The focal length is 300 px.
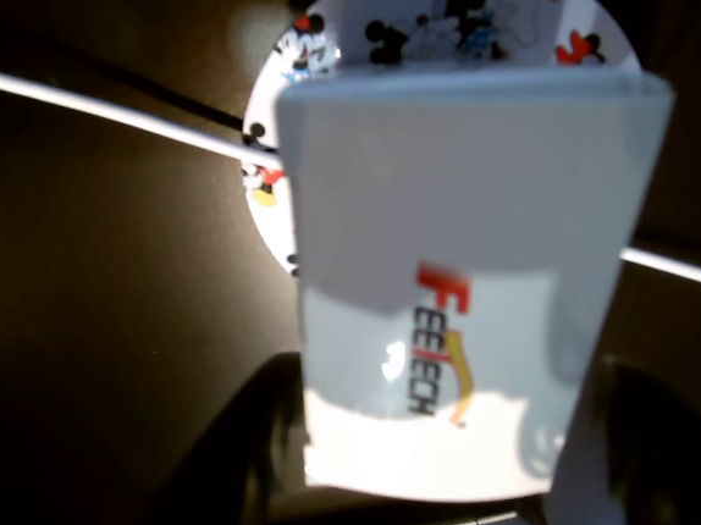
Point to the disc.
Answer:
(325, 55)

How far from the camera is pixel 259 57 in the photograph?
9.8cm

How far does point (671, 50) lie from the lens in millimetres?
116

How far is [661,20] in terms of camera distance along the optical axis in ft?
0.366

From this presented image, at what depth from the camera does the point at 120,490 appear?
0.163m

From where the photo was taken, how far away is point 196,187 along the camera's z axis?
10.8 cm

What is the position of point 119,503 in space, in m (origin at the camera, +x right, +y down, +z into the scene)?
(-0.138, 0.144, 0.167)

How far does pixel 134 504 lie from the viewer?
0.555ft

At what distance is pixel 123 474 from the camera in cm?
15.9

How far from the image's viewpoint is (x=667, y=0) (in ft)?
0.358
